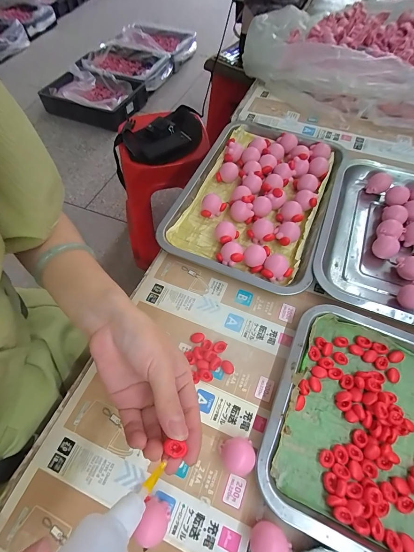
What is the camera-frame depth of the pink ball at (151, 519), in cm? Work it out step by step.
Opposite edges: (162, 500), (143, 549)
Real size across the line of sight ≈ 4.4 cm
Size in pixels = √((162 − 143)² + (549 − 500)²) = 53 px
Focal length ≈ 270 px
Distance = focal length × real size / size in pixels = 270 × 4.4 / 53 = 22.4 cm
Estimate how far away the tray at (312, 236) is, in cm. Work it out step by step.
Opposite edges: (159, 224), (313, 262)
Real size across the line of sight ≈ 23.8 cm
Size in pixels = √((313 − 159)² + (262 − 224)²) = 159 px
Distance = focal length × real size / size in pixels = 270 × 23.8 / 159 = 40.4 cm
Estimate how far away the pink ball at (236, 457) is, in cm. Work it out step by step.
Opposite edges: (240, 437), (240, 477)
Real size across the line of sight ≈ 3.7 cm
Size in pixels = 477 − 437 = 40 px
Distance = focal length × real size / size in pixels = 270 × 3.7 / 40 = 25.0 cm
